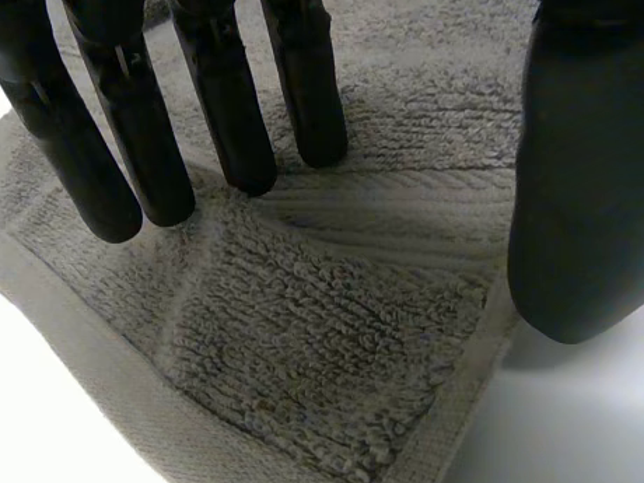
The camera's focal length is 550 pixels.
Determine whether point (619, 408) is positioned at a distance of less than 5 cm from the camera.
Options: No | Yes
No
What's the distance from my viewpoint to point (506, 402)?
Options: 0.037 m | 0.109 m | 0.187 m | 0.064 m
0.109 m
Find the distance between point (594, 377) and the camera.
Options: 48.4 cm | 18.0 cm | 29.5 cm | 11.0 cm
11.0 cm
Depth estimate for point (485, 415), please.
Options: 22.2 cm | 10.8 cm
10.8 cm
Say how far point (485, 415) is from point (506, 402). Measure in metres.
0.005 m
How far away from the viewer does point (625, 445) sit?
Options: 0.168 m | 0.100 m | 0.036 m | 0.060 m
0.100 m
